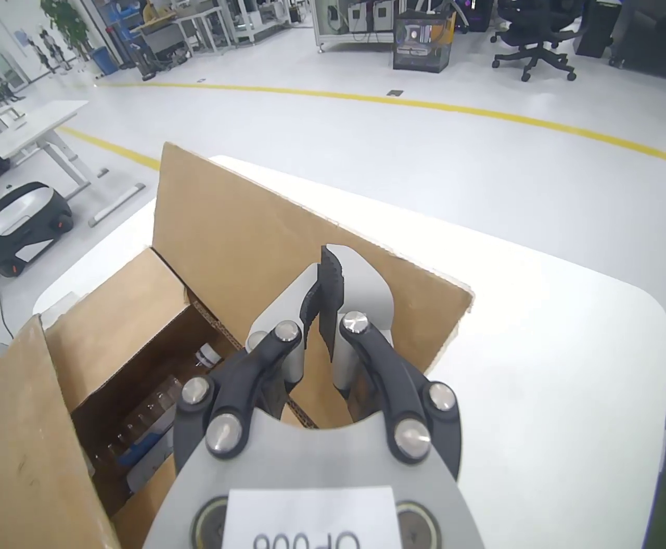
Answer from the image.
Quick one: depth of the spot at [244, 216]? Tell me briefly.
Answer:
The distance between the lens and the spot at [244, 216] is 19.1 centimetres.
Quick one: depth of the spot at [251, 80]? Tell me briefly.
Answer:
The distance between the lens and the spot at [251, 80] is 279.3 centimetres.
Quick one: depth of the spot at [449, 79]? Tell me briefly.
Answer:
The distance between the lens and the spot at [449, 79] is 202.8 centimetres.
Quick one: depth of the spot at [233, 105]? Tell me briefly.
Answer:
The distance between the lens and the spot at [233, 105] is 247.1 centimetres.
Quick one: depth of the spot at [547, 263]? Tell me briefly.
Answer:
The distance between the lens and the spot at [547, 263] is 34.3 centimetres.
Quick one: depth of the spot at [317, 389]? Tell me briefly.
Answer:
The distance between the lens and the spot at [317, 389] is 14.8 centimetres.
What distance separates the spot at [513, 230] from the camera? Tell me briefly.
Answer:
The estimated depth of the spot at [513, 230] from the camera is 111.3 centimetres.
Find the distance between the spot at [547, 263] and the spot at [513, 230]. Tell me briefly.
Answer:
The spot at [513, 230] lies at a distance from the spot at [547, 263] of about 97.9 centimetres.
